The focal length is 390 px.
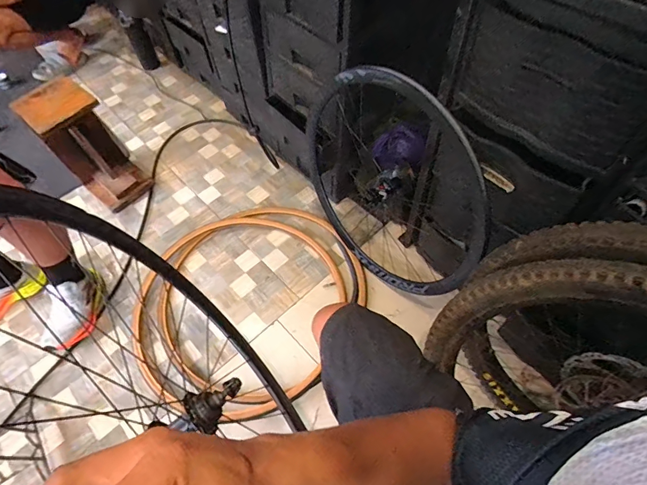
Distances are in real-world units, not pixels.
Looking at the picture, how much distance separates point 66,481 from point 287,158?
4.555 feet

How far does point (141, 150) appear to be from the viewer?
1.61 m

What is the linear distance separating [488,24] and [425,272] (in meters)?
0.66

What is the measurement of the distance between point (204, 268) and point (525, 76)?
1056mm

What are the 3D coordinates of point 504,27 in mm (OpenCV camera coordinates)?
(301, -358, 658)

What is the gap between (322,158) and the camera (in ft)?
4.12

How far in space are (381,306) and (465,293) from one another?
476 mm

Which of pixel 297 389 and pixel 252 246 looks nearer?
pixel 297 389

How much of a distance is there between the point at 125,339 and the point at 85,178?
67.9 centimetres

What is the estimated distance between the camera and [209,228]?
55.41 inches

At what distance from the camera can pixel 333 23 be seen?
935mm

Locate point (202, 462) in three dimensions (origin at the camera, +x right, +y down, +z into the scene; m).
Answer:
(-0.071, 0.129, 0.231)

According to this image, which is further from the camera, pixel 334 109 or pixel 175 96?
pixel 175 96

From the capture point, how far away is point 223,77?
1.55 metres

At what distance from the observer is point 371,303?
1223mm

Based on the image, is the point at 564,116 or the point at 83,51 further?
the point at 83,51

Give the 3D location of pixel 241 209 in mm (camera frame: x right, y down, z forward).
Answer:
(-297, -119, 1434)

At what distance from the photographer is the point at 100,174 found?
1.48 meters

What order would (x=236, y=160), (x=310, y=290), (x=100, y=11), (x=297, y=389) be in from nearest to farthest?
(x=297, y=389)
(x=310, y=290)
(x=236, y=160)
(x=100, y=11)

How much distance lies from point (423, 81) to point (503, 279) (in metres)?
0.46

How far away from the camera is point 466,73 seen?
2.543 ft

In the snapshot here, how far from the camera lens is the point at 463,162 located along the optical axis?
2.682 feet

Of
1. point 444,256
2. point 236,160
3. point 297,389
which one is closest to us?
point 297,389
